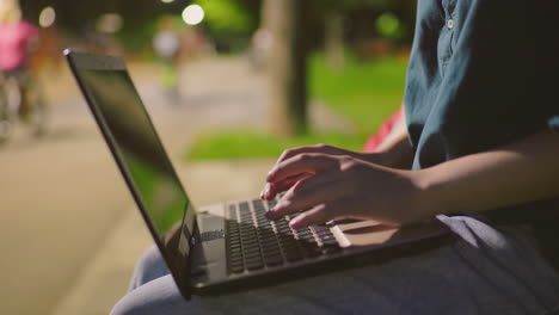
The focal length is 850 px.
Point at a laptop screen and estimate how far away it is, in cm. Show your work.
Pixel: (141, 158)
Edge pixels: (98, 69), (184, 275)
Size in the image = √((184 - 98)² + (275 - 69)²) = 223 px
True size ≈ 20.4 cm
Distance = focal length · true size / size in the image = 850 · 20.4 / 223 = 77.8 cm
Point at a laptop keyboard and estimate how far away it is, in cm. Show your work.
Pixel: (270, 239)
Edge pixels: (227, 234), (339, 247)
Size in the image = √((339 - 227)² + (247 - 234)²) = 113 px
True size ≈ 9.9 cm
Distance = focal length · true size / size in the image = 850 · 9.9 / 113 = 74.5 cm
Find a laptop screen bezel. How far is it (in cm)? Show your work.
Pixel: (112, 144)
Edge pixels: (69, 49), (189, 297)
Size in the image = √((189 - 69)² + (297 - 49)²) = 276 px
True size ≈ 22.8 cm
Distance = focal length · true size / size in the image = 850 · 22.8 / 276 = 70.2 cm
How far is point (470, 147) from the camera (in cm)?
71.4
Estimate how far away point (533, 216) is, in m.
0.717
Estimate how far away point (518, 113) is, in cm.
69.2
